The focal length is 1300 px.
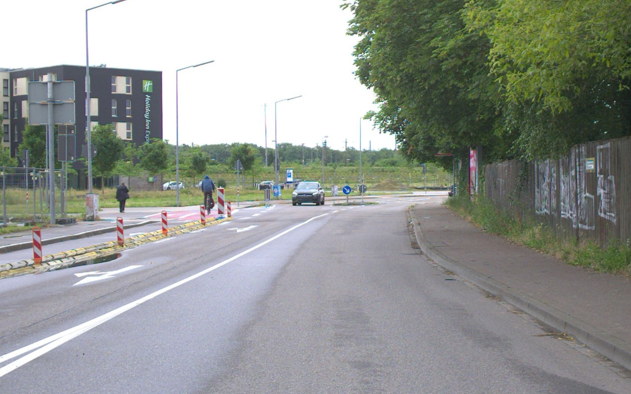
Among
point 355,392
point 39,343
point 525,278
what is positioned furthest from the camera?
point 525,278

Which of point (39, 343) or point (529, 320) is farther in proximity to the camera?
point (529, 320)

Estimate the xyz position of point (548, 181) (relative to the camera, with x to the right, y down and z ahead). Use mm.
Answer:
(5464, -369, 30505)

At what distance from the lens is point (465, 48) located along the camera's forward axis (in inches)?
776

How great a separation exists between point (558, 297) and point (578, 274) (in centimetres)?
342

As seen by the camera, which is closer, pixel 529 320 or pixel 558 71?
pixel 558 71

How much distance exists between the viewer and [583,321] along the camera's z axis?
45.6 feet

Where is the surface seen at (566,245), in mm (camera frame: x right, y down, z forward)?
(4812, 930, 25049)

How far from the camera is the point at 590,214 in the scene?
2364cm

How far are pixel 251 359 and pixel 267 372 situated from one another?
85cm

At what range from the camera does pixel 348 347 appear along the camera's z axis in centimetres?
1258

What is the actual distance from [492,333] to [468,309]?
2453 millimetres

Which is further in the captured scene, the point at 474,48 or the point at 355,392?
the point at 474,48

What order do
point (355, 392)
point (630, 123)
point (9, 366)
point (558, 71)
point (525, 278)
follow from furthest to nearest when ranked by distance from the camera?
point (630, 123), point (525, 278), point (558, 71), point (9, 366), point (355, 392)

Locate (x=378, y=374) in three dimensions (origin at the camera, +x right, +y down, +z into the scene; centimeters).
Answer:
(52, 147, 1085)

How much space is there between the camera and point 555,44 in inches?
482

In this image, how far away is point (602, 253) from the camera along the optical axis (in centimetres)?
2190

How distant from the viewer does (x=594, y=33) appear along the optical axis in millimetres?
11568

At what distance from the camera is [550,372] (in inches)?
435

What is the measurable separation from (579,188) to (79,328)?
13857mm

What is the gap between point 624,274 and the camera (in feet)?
62.6

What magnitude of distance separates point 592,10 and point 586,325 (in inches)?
159

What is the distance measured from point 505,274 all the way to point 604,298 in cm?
428
